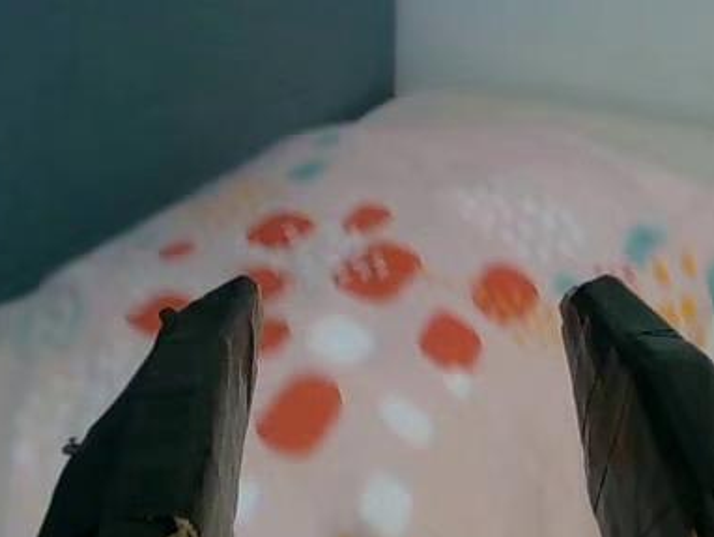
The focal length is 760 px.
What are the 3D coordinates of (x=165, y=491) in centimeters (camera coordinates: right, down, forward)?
(-1.7, 2.0, 6.8)

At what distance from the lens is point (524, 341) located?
1.017 feet

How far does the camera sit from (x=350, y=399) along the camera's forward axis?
271 millimetres

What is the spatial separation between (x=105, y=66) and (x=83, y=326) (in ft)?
0.921

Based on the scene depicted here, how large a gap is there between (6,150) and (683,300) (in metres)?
0.405

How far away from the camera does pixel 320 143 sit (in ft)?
1.541

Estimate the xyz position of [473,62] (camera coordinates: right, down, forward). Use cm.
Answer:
(12.8, -22.6, 82.3)

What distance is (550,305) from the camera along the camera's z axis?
1.076ft

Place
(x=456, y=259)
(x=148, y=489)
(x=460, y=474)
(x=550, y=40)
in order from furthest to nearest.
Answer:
(x=550, y=40), (x=456, y=259), (x=460, y=474), (x=148, y=489)

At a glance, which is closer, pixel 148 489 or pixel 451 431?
pixel 148 489

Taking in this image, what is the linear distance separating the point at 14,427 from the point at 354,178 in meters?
0.211

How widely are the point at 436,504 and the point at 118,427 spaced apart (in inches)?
7.62

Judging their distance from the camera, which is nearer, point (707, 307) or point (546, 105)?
point (707, 307)

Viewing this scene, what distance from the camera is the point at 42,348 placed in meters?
0.304

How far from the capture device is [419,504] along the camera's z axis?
25.0 cm

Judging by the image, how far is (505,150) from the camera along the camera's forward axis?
1.428ft

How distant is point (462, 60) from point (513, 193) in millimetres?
480

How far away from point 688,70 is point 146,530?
817 mm

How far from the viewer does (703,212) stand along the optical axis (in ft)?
1.421

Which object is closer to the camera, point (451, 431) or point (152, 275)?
point (451, 431)

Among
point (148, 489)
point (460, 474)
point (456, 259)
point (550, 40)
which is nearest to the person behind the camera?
point (148, 489)

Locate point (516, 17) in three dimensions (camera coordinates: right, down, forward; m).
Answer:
(0.170, -0.266, 0.792)

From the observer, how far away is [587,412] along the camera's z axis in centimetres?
10.2
